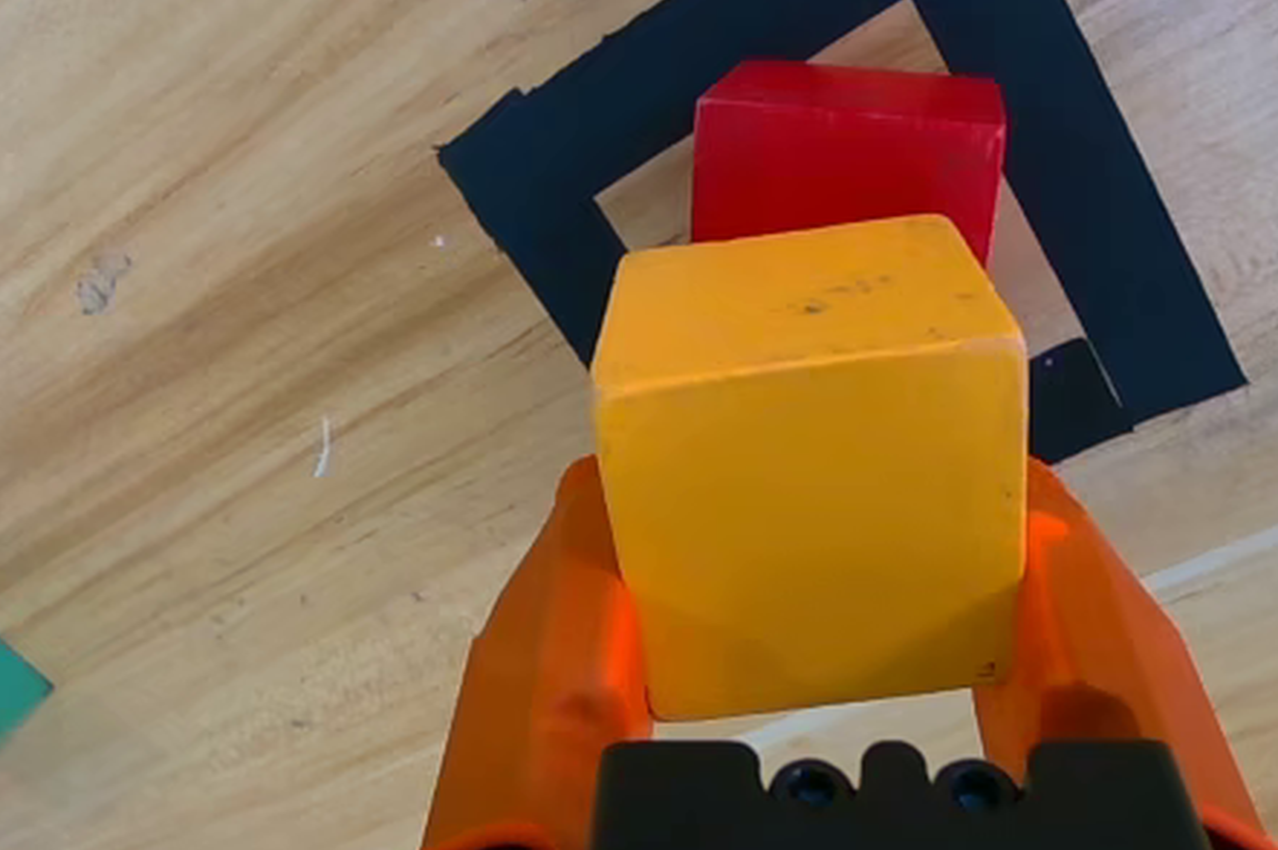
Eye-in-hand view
Q: Going from the bottom of the image toward the top, which do you get to later: the rectangular block at (811, 394) or the red cube at (799, 146)?
A: the red cube
Q: Suppose the image is a map with north at the bottom. Is the rectangular block at (811, 394) north of the red cube at (799, 146)?
A: yes
